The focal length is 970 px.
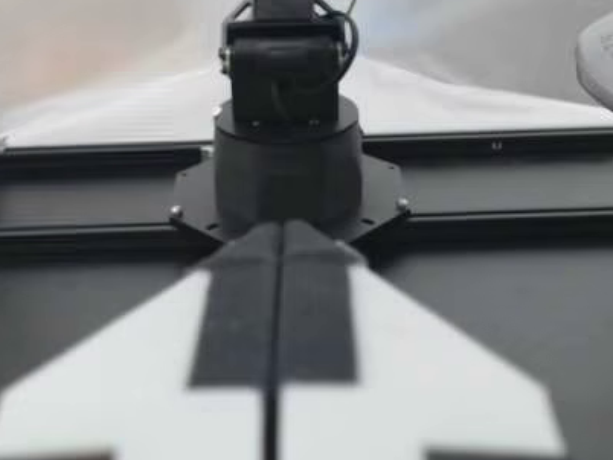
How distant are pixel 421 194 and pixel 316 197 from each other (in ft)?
0.462

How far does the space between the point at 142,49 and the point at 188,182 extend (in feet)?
0.765

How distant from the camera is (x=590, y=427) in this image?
0.596 meters

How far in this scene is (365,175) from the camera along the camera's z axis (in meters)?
0.868

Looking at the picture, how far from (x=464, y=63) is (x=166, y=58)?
1.046 feet

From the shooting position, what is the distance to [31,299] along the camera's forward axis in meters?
0.740

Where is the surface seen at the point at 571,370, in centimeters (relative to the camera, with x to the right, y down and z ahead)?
(17.5, 9.3, 64.8)

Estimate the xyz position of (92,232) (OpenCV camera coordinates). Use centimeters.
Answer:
(-18.0, 0.2, 81.1)

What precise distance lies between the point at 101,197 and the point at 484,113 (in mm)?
411

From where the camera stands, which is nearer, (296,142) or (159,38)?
(296,142)

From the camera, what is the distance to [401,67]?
3.542ft

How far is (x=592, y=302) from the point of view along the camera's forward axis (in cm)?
72.4

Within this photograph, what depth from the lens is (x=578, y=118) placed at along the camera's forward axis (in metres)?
1.019

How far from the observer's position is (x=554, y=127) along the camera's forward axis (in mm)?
991

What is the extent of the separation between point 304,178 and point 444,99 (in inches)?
13.76

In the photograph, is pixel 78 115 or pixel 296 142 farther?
pixel 78 115

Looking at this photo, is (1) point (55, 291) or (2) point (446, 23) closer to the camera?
(1) point (55, 291)

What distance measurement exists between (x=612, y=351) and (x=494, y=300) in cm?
9.6

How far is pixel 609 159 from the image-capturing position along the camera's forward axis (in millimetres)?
938

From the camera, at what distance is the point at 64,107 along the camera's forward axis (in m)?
1.029

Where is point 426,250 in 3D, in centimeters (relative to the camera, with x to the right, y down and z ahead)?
(9.8, 1.7, 80.0)
